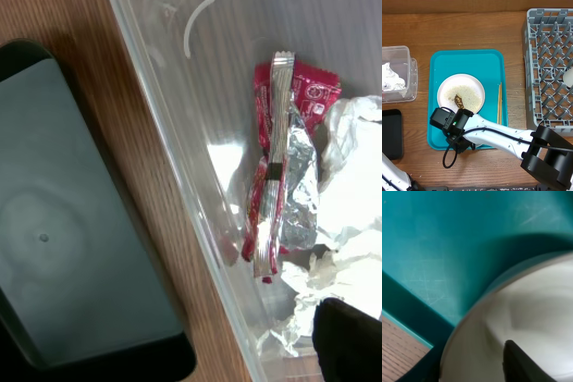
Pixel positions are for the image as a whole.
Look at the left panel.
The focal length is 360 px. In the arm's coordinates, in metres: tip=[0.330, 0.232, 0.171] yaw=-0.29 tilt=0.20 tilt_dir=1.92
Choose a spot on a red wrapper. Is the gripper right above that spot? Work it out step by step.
Red wrapper: pixel (275, 153)
Going straight down, the gripper lands at: (173, 164)
Gap right in the image: about 0.058 m
Gap up in the image: about 0.022 m
Image right, in the arm's axes = (cos(yaw), sin(yaw)) = (cos(-0.29), sin(-0.29)) = (0.958, -0.286)
Image up, in the arm's axes = (-sin(yaw), cos(yaw)) = (0.286, 0.958)
Move = gap right * image right + gap up * image up = 0.058 * (0.958, -0.286) + 0.022 * (0.286, 0.958) = (0.062, 0.004) m
Goal = tip + move = (0.330, 0.232) + (0.062, 0.004) = (0.392, 0.236) m
Length of the move = sqrt(0.062^2 + 0.004^2) = 0.062 m
Lined up (within 0.02 m)? 0.062 >= 0.02, so no
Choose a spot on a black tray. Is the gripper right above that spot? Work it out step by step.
Black tray: pixel (38, 230)
Going straight down, the gripper lands at: (173, 164)
Gap right in the image: about -0.112 m
Gap up in the image: about -0.063 m
Image right, in the arm's axes = (cos(yaw), sin(yaw)) = (cos(-0.29), sin(-0.29)) = (0.958, -0.286)
Image up, in the arm's axes = (-sin(yaw), cos(yaw)) = (0.286, 0.958)
Move = gap right * image right + gap up * image up = -0.112 * (0.958, -0.286) + (-0.063) * (0.286, 0.958) = (-0.125, -0.028) m
Goal = tip + move = (0.330, 0.232) + (-0.125, -0.028) = (0.205, 0.204) m
Length of the move = sqrt((-0.125)^2 + (-0.028)^2) = 0.128 m
Lined up (within 0.02 m)? 0.128 >= 0.02, so no
